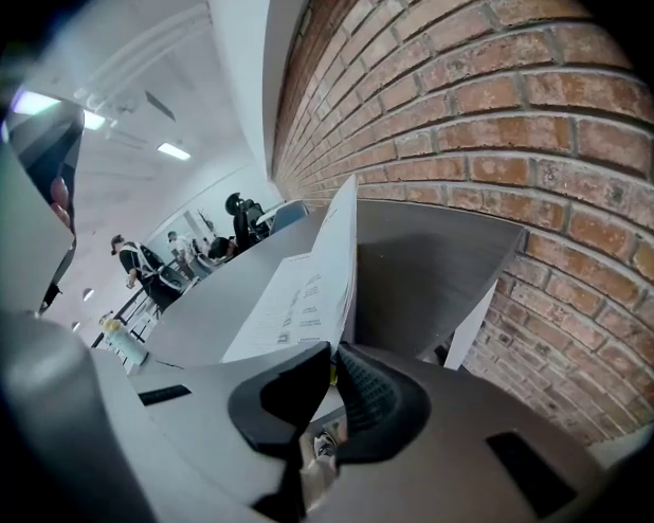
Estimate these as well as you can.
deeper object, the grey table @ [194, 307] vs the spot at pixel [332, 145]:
the spot at pixel [332, 145]
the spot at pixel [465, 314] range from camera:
119 millimeters
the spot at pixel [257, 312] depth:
258 millimeters
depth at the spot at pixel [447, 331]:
116 millimeters
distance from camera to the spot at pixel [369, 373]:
73 millimeters
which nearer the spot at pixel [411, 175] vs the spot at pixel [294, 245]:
the spot at pixel [411, 175]
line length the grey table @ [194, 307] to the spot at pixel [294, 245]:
402 millimeters
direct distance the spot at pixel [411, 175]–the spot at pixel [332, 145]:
401 millimeters
